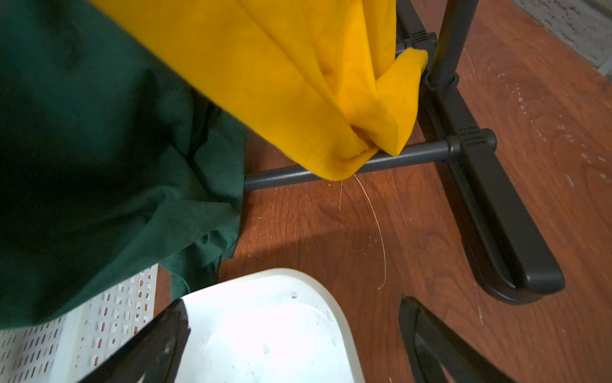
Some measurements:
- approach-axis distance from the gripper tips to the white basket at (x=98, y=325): 0.043m
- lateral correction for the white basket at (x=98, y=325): left
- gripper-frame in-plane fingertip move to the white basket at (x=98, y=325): 0.157m to the left / 0.079m down
